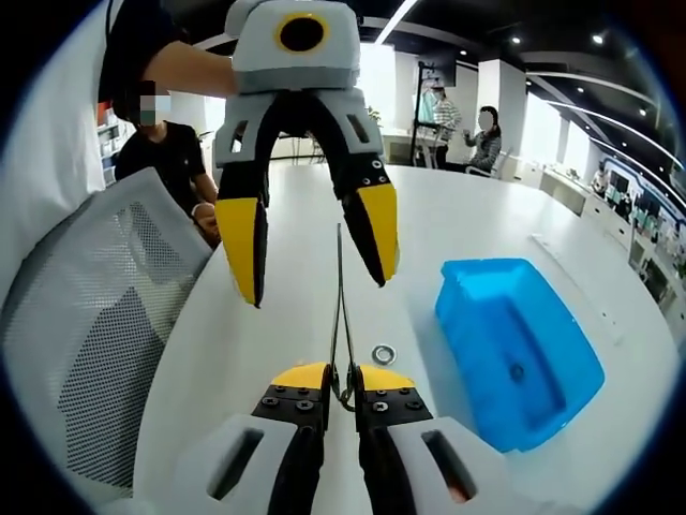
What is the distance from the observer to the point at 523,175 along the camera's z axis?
2240 mm

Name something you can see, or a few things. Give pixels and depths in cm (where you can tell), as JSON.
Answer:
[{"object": "grey mesh chair", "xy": [97, 321]}, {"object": "washer", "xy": [385, 354], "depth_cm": 17.2}]

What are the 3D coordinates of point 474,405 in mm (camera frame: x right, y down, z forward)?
(97, 107, 124)

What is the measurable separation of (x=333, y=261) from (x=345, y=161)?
0.17 meters

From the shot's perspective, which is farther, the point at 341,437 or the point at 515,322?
the point at 515,322

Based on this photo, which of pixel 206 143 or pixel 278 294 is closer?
pixel 278 294

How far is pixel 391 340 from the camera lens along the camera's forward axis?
7.21 inches

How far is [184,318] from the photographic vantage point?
18.9 centimetres

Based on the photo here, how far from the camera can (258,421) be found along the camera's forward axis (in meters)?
0.05

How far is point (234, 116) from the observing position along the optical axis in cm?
9.9

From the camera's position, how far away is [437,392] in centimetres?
14.2

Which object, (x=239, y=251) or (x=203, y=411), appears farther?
(x=203, y=411)

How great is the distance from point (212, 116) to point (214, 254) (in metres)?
4.61

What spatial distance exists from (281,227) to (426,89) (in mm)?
1877

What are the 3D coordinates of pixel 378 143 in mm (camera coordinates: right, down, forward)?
(19, -67, 114)

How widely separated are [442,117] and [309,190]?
1.95 meters

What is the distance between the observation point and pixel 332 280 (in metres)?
0.24

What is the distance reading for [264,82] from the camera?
0.314 feet
